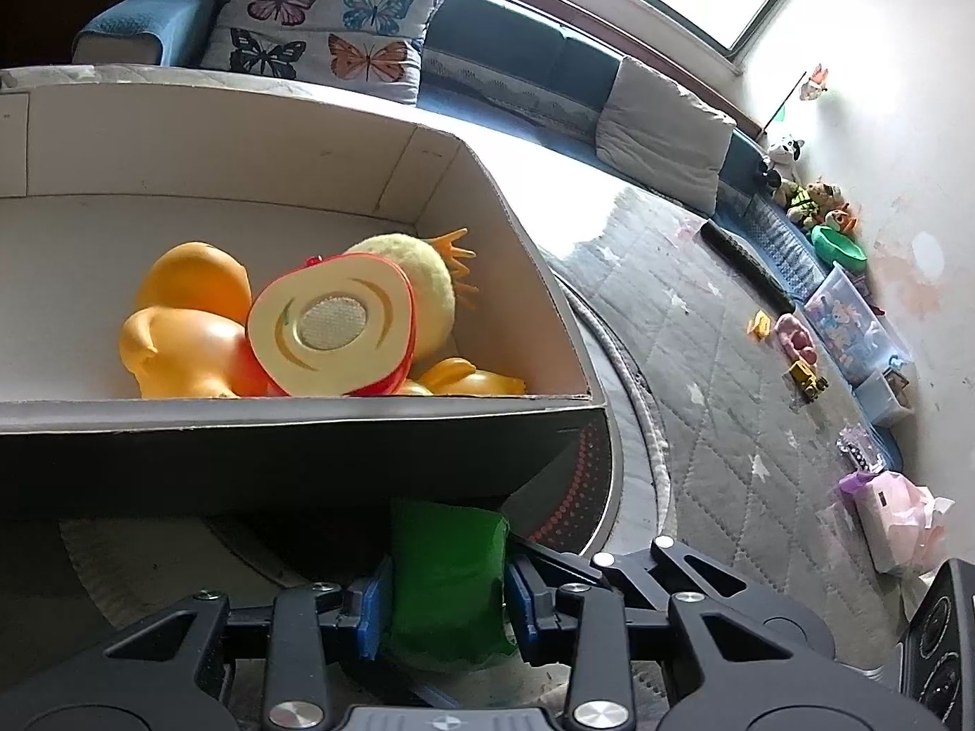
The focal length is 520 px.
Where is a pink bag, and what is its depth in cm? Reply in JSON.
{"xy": [894, 512], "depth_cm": 32.0}
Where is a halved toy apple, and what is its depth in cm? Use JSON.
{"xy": [334, 325], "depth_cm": 14.5}
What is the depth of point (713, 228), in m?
0.544
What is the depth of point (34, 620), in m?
0.117
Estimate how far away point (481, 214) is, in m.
0.236
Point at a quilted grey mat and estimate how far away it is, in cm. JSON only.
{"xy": [727, 380], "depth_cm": 36.2}
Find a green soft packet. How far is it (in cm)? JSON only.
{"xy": [448, 583], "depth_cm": 14.0}
